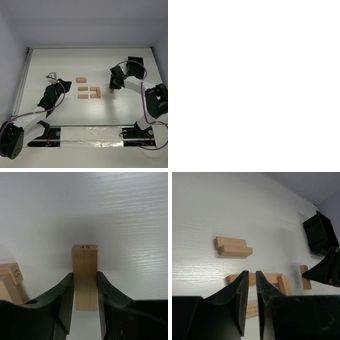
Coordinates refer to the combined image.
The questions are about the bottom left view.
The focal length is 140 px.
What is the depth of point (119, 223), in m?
0.143
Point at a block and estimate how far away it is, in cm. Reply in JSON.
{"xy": [84, 277], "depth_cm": 13.9}
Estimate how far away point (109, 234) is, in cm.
14.8
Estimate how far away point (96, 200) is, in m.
0.136
